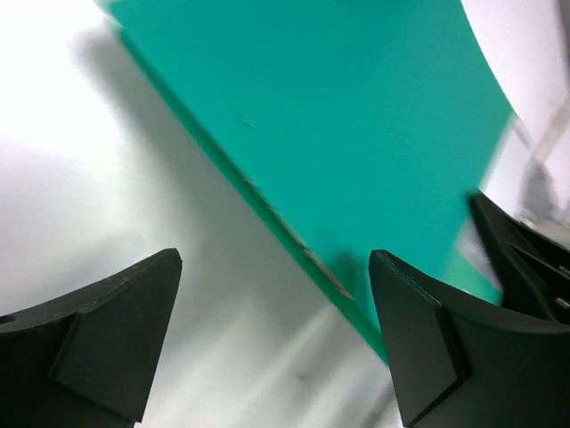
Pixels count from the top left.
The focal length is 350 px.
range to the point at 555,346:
4.7 centimeters
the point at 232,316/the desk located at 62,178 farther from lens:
the point at 232,316
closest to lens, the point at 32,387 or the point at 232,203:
the point at 32,387
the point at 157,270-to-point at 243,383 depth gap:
13.8 centimeters
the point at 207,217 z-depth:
22.8 centimeters
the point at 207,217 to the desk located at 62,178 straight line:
8.4 centimeters
